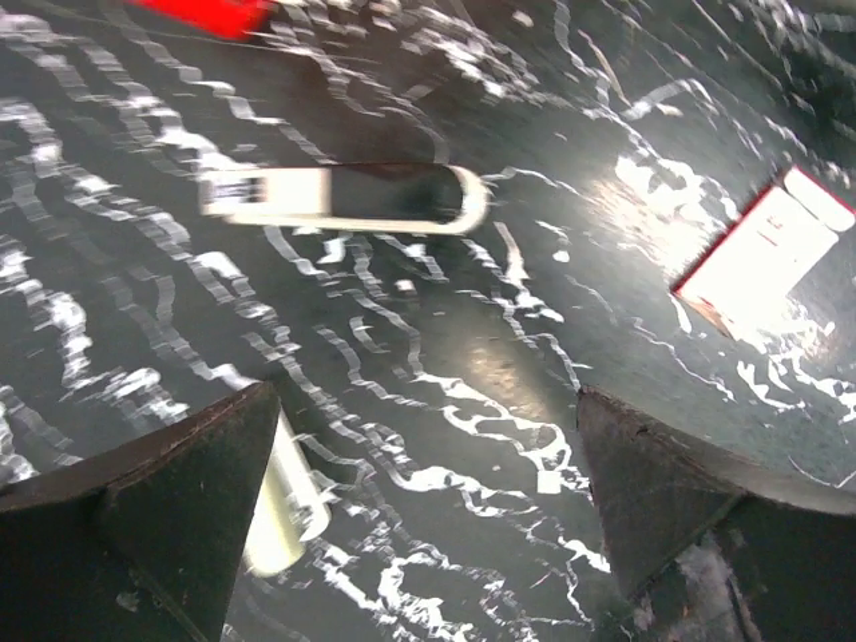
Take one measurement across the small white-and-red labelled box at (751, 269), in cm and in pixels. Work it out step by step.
Real size ≈ 8.1 cm
Endpoints: (712, 322), (817, 184)
Size in the image = √((817 − 712)² + (322 − 184)²) = 173 px
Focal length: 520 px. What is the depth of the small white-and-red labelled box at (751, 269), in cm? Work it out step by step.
Distance from the camera = focal length × real size ÷ size in the image = 520 × 8.1 ÷ 173 = 24.3 cm
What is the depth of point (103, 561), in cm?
7.1
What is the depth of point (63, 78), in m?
0.327
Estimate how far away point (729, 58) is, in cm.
25.6
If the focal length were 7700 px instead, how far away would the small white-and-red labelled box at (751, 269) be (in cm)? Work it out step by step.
Distance from the camera = focal length × real size ÷ size in the image = 7700 × 8.1 ÷ 173 = 360.5 cm
